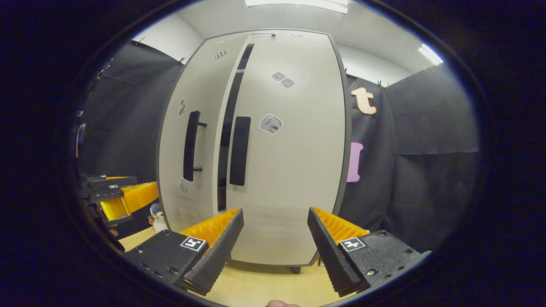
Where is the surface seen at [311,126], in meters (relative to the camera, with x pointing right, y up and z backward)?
(0.073, 0.069, -0.259)

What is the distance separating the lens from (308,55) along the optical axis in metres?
0.258

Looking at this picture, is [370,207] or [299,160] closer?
[299,160]

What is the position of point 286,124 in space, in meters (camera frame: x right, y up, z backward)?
(0.025, 0.072, -0.262)

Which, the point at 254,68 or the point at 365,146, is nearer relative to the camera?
the point at 254,68

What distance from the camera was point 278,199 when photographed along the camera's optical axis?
263 mm

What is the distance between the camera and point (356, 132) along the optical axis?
27.77 inches

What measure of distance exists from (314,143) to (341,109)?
114mm

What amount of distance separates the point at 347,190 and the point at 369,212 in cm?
26.8

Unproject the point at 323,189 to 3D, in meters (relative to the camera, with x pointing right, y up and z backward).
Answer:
(0.100, -0.076, -0.259)

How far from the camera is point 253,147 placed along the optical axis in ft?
0.867

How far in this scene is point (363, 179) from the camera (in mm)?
684

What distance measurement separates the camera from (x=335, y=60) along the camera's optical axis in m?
0.251

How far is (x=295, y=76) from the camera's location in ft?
0.854

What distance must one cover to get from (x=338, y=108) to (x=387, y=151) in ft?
2.358

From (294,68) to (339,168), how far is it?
0.283m

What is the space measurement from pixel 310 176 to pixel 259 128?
149mm

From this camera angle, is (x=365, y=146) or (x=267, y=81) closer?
(x=267, y=81)

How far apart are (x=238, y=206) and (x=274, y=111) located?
23.6 centimetres

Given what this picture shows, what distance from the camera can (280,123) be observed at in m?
0.262

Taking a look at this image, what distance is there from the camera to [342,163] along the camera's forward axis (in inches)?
10.15
